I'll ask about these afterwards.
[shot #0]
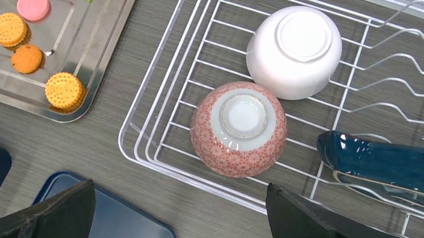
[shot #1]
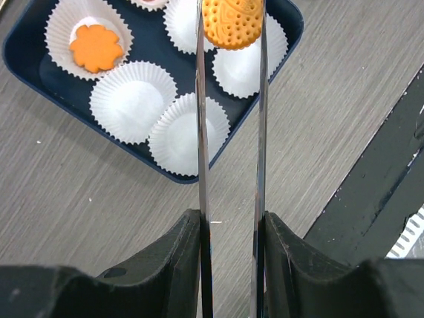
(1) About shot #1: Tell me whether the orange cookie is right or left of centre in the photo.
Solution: left
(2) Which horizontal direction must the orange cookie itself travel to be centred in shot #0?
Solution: right
